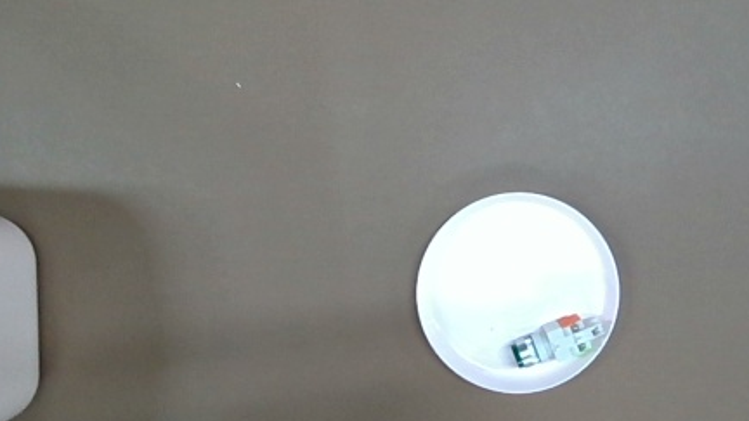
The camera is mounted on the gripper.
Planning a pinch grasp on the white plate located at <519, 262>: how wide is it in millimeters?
185
